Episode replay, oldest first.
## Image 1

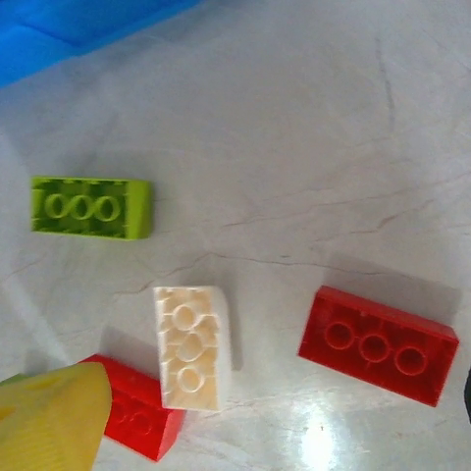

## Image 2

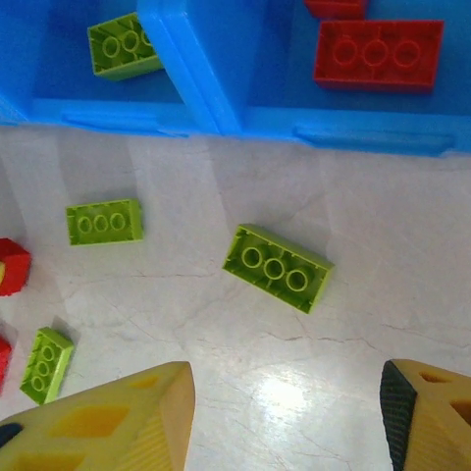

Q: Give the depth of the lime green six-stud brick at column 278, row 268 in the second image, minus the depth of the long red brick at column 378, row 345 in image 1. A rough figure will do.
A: 7 cm.
